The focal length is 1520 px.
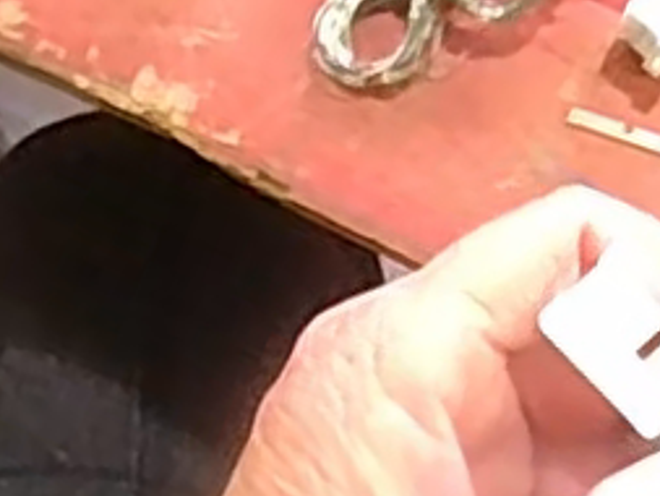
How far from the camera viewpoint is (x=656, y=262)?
0.23 metres

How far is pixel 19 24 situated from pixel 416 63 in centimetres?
8.4

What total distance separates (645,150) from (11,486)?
197 mm

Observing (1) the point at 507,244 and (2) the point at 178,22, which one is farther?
(2) the point at 178,22

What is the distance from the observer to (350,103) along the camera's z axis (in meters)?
0.32

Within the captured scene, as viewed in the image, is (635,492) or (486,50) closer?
(635,492)

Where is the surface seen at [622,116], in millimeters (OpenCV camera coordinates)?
(60, -27, 310)

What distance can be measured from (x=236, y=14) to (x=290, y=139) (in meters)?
0.03

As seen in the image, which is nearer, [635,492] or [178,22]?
[635,492]

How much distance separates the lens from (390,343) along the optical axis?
0.23 meters

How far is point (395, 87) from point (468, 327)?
0.10 metres

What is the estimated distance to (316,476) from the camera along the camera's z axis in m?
0.22

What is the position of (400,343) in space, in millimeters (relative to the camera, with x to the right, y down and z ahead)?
(10, 14, 226)

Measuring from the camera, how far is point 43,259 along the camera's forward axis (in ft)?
1.44

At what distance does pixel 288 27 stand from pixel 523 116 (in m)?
0.05

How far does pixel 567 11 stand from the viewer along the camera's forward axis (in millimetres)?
316

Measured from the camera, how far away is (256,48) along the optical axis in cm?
32.1

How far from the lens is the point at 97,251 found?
1.417 ft

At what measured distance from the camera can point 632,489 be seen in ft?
0.72

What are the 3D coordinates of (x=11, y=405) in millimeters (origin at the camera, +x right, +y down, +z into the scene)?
(-85, 43, 420)

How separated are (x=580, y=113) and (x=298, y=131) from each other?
2.29 inches
